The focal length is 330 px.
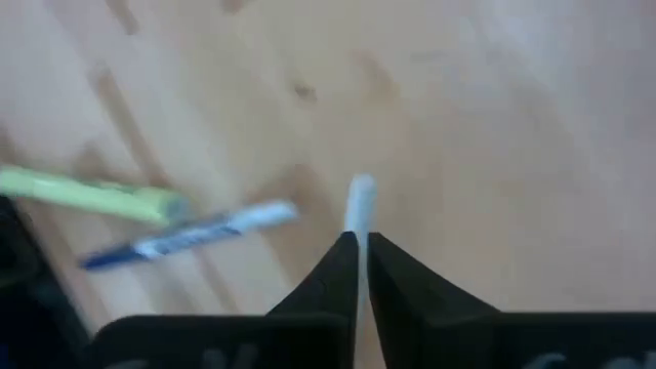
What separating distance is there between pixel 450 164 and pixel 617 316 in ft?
0.350

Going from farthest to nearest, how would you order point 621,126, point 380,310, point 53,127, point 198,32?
1. point 53,127
2. point 198,32
3. point 621,126
4. point 380,310

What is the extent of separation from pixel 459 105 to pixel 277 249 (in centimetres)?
10.6

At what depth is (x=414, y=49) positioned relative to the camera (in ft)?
0.445

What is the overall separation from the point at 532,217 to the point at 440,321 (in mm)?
101

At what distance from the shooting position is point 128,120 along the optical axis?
0.585ft

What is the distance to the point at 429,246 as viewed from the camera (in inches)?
5.70

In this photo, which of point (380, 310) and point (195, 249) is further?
point (195, 249)

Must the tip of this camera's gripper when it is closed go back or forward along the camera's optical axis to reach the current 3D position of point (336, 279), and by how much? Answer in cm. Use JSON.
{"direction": "back", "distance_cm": 3.7}

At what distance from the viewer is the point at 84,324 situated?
8.24 inches

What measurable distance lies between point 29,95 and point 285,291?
0.627 feet

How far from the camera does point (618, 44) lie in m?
0.117

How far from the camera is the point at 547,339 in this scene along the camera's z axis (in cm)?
3.6

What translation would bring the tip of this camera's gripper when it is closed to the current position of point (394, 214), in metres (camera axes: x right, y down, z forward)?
(0.018, -0.006, 0.038)

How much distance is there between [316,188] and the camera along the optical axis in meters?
0.155

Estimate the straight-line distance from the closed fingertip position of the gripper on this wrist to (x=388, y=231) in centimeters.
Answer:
4.3

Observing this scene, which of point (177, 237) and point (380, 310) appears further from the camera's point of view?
point (177, 237)

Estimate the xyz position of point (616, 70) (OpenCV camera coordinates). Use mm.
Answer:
(103, -42, 118)

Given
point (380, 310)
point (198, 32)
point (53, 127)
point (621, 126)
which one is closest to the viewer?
point (380, 310)

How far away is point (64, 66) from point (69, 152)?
4.8 centimetres

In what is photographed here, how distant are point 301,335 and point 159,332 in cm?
1.5

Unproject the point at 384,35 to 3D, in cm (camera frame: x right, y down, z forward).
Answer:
(2.3, -6.3, 13.8)

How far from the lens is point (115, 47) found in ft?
0.572

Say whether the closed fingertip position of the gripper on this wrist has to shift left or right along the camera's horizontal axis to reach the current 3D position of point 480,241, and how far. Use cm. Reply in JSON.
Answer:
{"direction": "right", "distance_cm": 5.3}

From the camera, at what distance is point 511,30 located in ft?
0.411

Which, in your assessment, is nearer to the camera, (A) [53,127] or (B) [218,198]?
(B) [218,198]

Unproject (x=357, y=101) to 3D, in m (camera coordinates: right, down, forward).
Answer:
(0.012, -0.037, 0.145)
